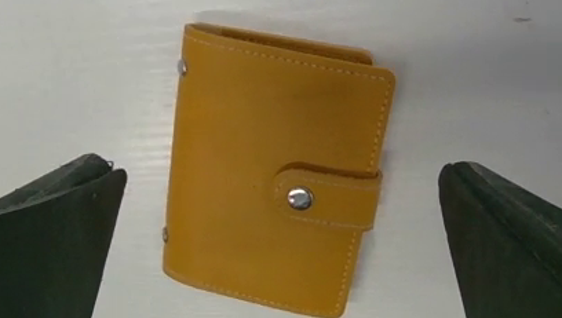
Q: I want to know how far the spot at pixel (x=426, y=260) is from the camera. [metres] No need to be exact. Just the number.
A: 0.24
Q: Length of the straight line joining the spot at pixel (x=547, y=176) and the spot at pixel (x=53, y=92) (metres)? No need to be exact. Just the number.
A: 0.20
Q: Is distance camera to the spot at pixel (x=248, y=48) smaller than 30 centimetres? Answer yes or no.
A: Yes.
